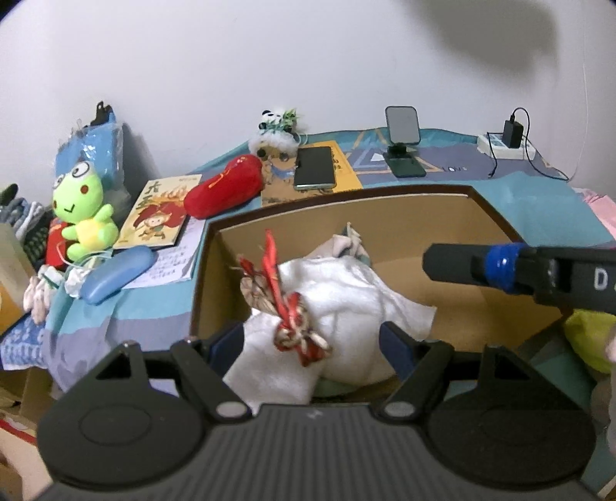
range the spot at pixel (387, 102) to the blue case near (116, 273):
648 millimeters
which farther the green frog plush near (83, 207) or the panda plush near (277, 130):
the panda plush
depth to the spot at pixel (442, 251):
128 millimeters
